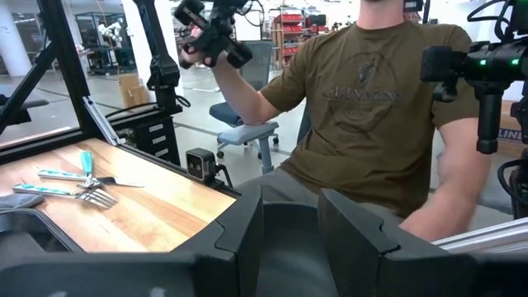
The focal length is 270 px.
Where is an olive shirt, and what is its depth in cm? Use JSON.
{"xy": [361, 153], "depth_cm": 58.8}
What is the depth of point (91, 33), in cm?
356.1
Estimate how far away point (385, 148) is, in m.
0.56
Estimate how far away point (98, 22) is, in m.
3.53
